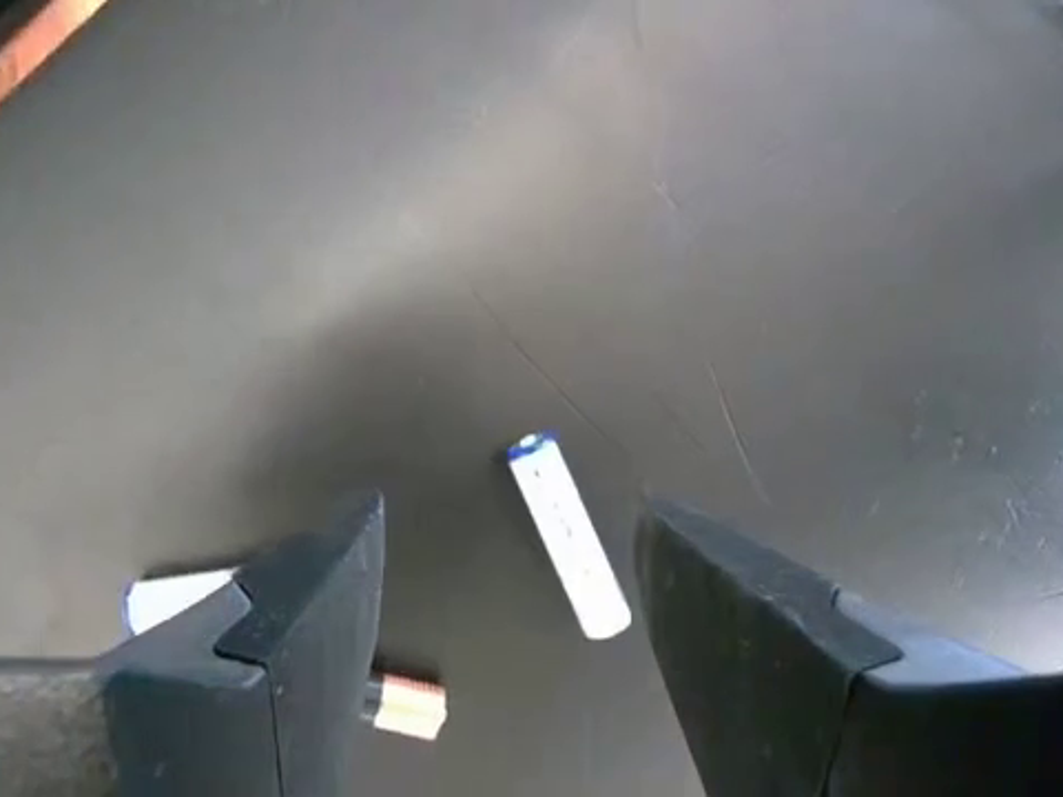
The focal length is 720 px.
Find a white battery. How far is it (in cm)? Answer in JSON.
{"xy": [537, 461], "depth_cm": 15.5}
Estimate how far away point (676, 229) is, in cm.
15.7
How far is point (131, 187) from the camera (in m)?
0.145
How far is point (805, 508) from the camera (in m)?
0.163
